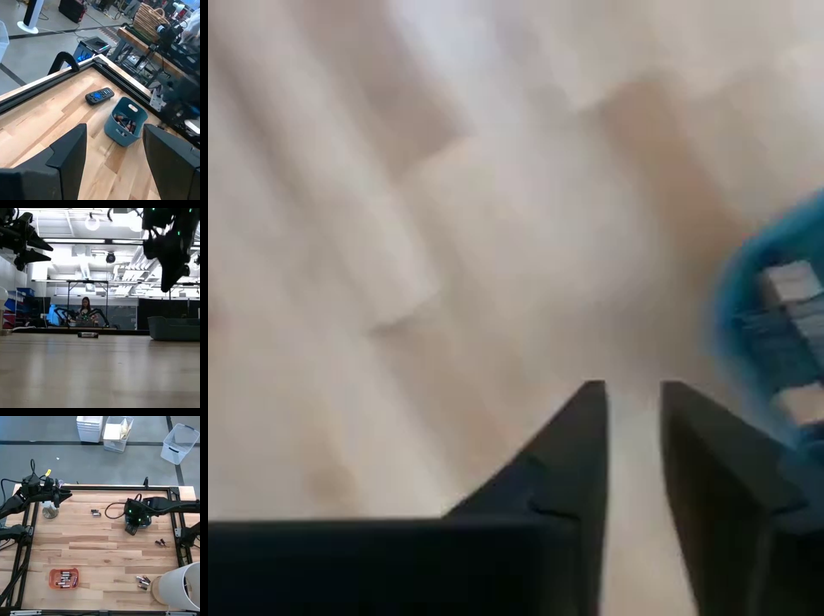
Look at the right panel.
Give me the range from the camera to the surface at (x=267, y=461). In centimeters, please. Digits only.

26.8

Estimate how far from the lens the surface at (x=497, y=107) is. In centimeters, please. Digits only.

23.5

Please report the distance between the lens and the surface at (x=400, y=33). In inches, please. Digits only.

9.6

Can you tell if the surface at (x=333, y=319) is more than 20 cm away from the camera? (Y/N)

Y.

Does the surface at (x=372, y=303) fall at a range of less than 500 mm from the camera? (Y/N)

Y.

